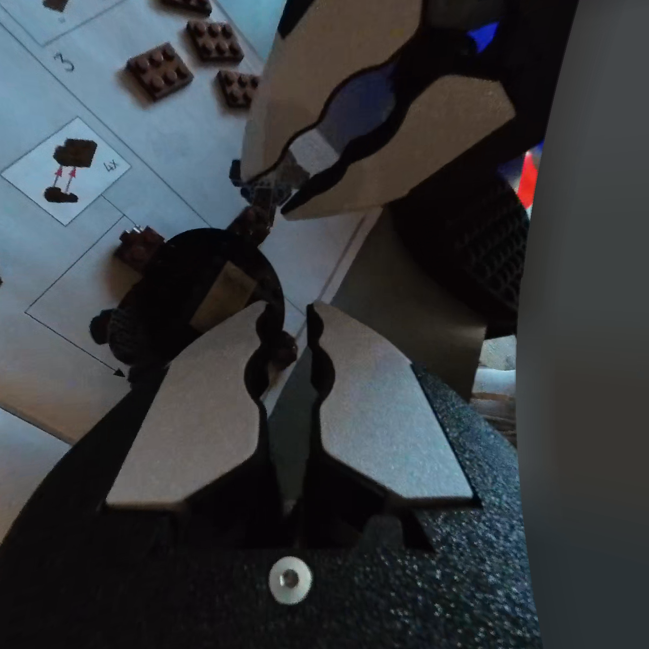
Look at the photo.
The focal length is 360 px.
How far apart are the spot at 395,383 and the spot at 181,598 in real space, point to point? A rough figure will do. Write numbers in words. six centimetres
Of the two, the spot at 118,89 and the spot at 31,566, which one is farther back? the spot at 118,89
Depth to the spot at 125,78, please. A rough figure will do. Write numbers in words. fourteen centimetres
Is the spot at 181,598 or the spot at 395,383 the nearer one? the spot at 181,598
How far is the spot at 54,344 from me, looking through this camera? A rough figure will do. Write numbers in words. eleven centimetres
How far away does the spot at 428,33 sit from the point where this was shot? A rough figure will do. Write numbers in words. twelve centimetres
